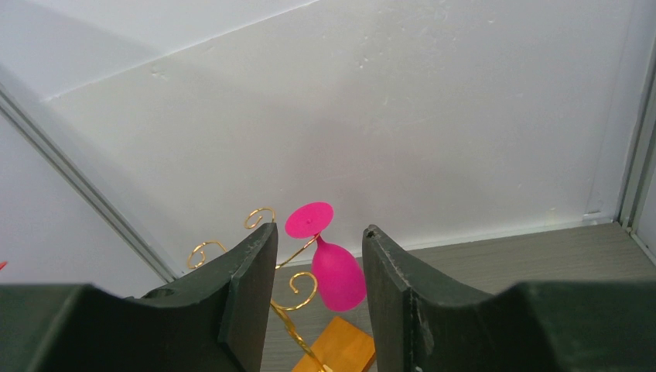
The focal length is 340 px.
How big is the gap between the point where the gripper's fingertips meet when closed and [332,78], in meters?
0.511

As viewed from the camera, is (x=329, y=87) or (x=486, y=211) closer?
(x=329, y=87)

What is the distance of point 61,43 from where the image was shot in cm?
63.3

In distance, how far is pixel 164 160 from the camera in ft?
2.549

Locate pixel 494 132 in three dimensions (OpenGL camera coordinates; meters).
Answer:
(0.325, 0.109, -0.634)

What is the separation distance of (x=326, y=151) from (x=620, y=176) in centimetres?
58.8

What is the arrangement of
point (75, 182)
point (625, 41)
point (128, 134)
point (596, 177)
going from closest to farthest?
point (625, 41), point (596, 177), point (128, 134), point (75, 182)

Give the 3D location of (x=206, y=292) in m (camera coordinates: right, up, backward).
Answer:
(-0.026, -0.022, -0.073)

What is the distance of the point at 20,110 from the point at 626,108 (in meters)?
1.200

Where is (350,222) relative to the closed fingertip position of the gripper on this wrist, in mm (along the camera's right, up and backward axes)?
(69, -60, -675)

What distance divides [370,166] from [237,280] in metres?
0.651

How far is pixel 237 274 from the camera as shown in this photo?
87 millimetres

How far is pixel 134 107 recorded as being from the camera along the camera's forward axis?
2.292ft

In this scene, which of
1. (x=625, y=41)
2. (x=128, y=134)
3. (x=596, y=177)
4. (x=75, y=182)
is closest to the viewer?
(x=625, y=41)

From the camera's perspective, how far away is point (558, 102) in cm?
58.4

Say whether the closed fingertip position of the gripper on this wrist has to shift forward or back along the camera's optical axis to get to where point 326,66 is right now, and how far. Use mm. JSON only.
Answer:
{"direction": "forward", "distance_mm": 448}

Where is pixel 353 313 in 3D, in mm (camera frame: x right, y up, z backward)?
(64, -271, -735)

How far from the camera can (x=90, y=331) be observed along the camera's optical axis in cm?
3.6

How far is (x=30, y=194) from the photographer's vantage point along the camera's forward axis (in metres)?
0.730

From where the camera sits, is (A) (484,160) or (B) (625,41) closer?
(B) (625,41)

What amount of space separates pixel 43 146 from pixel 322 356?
0.780m

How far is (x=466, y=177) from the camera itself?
2.306 ft

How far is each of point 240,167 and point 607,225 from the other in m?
0.801

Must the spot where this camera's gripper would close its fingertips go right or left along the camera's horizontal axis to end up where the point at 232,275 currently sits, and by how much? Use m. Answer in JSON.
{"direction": "left", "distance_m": 0.021}

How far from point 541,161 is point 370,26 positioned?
428 millimetres

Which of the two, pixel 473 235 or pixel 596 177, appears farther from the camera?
pixel 473 235

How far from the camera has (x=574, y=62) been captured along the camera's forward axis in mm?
540
